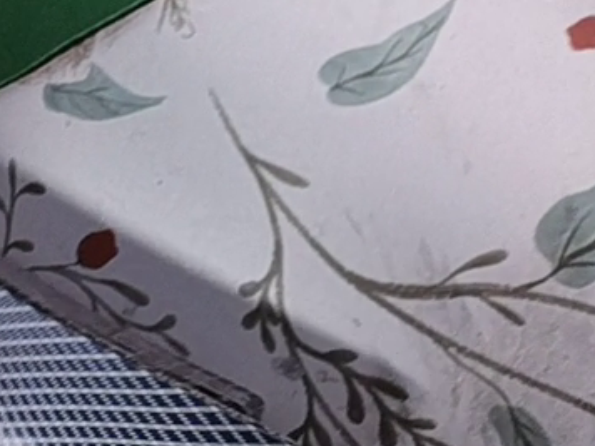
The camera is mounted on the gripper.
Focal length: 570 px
Query: What's the distance between the point at (x=532, y=32) and the point at (x=186, y=234) in millimetres? Number only.
Result: 70
Query: What's the distance between the point at (x=554, y=29) and the point at (x=216, y=159) in millimetres? Number only.
Result: 62
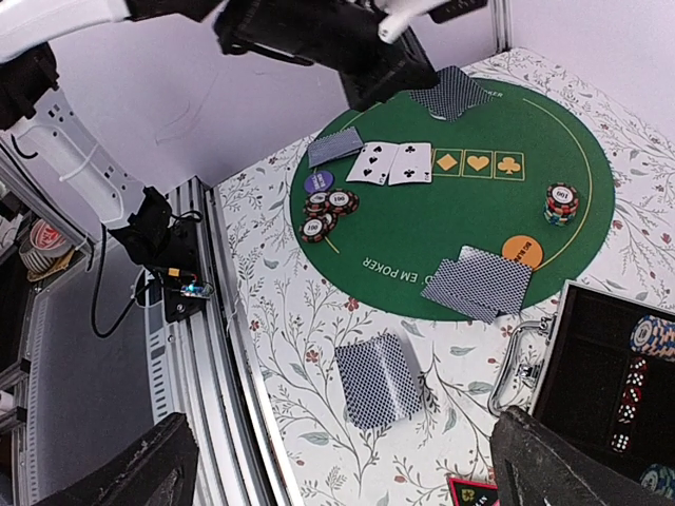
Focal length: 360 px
Query: What's the distance between the point at (x=236, y=486) and the point at (x=628, y=316) in millimetres? Number only.
Result: 456
Query: What's the distance between the point at (x=392, y=142) and the point at (x=237, y=353) in millimetres? Number only.
Result: 388
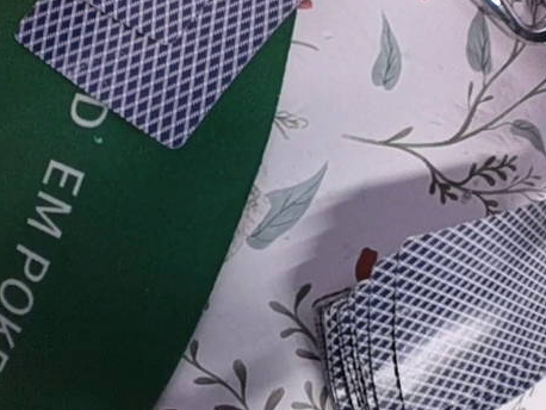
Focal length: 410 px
Query: What's the distance between the point at (x=37, y=190) and the point at (x=270, y=318) in millimetres? Number only.
Result: 74
Query: What's the distance between the point at (x=378, y=166) and the point at (x=342, y=169) in millimetres? Number only.
Result: 12
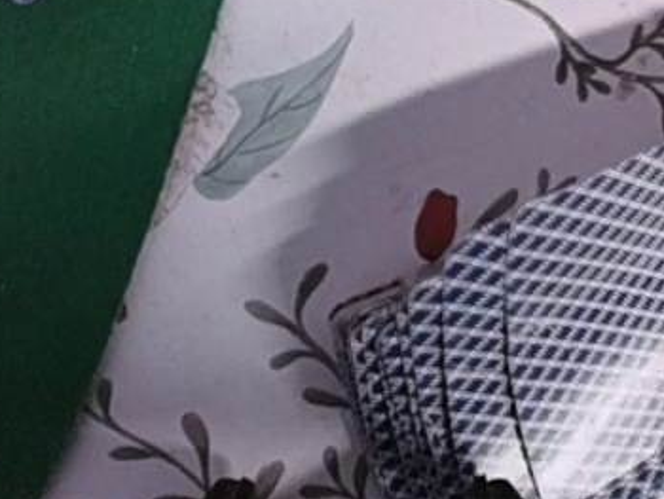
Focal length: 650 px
Query: What's the distance between the point at (x=29, y=150) and the point at (x=391, y=314) in millimetres? Number only.
Result: 55
Query: What's the distance between the point at (x=285, y=158) and the point at (x=120, y=460) in millimetres? Number only.
Result: 53
